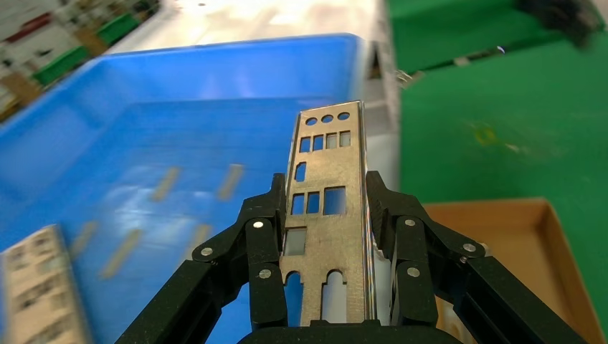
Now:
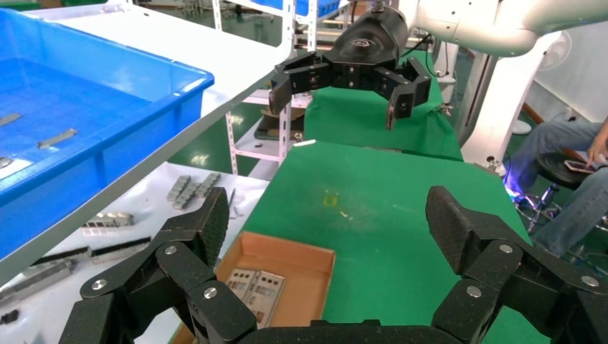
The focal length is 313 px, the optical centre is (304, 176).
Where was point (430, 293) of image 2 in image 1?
out of view
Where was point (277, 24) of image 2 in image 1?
out of view
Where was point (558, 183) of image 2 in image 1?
out of view
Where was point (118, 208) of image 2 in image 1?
hidden
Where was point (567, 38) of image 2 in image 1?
out of view
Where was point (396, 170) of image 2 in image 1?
[548, 70]
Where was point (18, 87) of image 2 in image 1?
[154, 134]
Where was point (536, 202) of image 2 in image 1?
out of view
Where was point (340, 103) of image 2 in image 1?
[420, 17]
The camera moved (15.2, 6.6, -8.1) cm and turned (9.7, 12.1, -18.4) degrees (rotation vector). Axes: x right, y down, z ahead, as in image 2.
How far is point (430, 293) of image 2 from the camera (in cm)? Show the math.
In image 1: out of view, so can't triangulate
Depth by eye ≈ 55.2 cm
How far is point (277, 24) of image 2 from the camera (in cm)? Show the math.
In image 1: out of view, so can't triangulate
Depth by eye ≈ 426.8 cm
